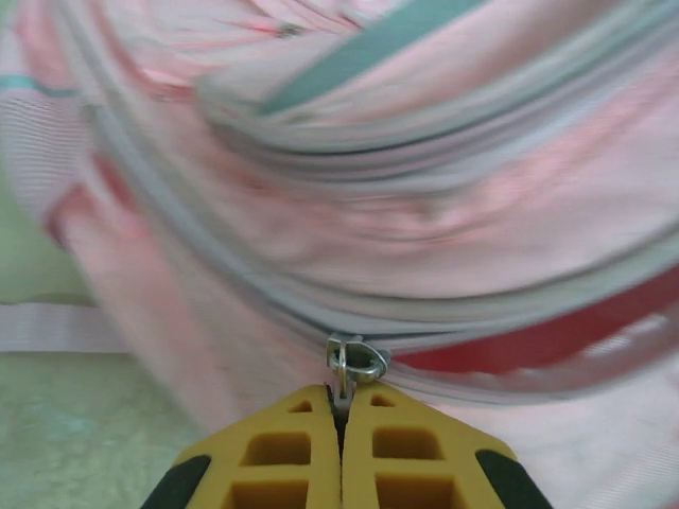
distance from camera to the spot at pixel (108, 435): 215mm.
measured depth of the spot at pixel (382, 484): 58mm.
closer to camera (the spot at pixel (25, 457) vs the spot at pixel (387, 443)): The spot at pixel (387, 443).
real distance the spot at pixel (382, 484) to the spot at pixel (387, 443): 14mm.
spatial distance the spot at pixel (207, 442) to the spot at pixel (108, 435): 188mm.
the spot at pixel (52, 326) distance from lens: 230mm.
the spot at pixel (207, 442) depth (from camera): 68mm.
